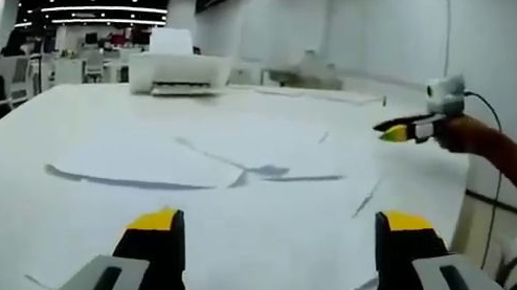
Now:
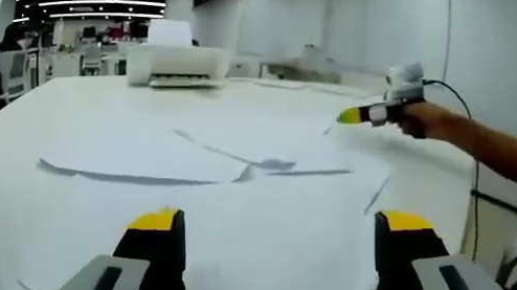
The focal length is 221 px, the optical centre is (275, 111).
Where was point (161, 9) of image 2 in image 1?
[163, 16]
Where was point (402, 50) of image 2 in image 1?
[402, 55]
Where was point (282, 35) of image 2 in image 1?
[283, 41]
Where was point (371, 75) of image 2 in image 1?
[372, 81]
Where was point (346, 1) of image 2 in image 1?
[346, 7]
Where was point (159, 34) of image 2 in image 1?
[161, 42]
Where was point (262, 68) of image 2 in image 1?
[263, 75]
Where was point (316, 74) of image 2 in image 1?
[317, 81]
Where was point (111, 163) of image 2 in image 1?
[116, 169]
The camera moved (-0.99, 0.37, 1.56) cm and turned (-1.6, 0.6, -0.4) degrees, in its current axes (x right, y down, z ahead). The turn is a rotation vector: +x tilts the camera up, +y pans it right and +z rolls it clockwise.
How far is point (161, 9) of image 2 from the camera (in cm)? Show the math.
Match in image 1: (163, 16)
Lens distortion: too large to triangulate
Estimated depth ≈ 533.3 cm
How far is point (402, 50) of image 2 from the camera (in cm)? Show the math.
Match in image 1: (402, 55)
Lens distortion: too large to triangulate
Estimated depth ≈ 207.7 cm
